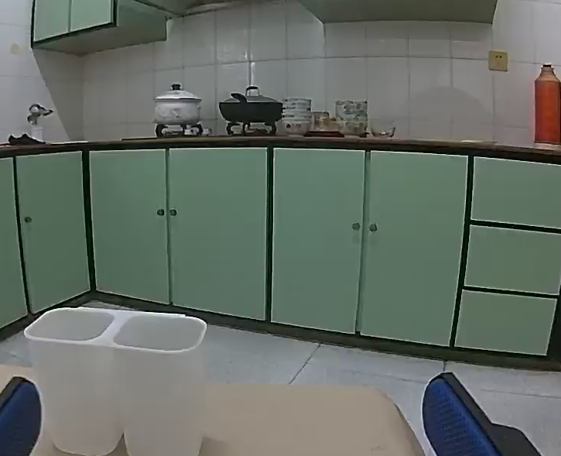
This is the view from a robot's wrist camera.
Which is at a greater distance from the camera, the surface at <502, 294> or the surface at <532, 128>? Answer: surface at <532, 128>
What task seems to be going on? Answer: The gripper seems to be approaching or handling the white two-part container, though the exact task isn't clear.
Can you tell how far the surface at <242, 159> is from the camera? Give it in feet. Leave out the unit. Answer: 5.9
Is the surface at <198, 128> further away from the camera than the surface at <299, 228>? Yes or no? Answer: yes
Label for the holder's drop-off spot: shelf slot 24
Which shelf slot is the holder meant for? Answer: Shelf slot 24
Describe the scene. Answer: This is a kitchen with pale green cabinets, a dark-edged counter and white tiled walls. Two pots sit on the stove beside some stacked bowls, with a red-orange bottle-like container at the far right. In the foreground, a white two-part plastic container stands on a beige surface between two blue gripper fingers.
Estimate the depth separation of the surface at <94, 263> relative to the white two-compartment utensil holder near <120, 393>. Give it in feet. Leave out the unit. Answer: 6.0
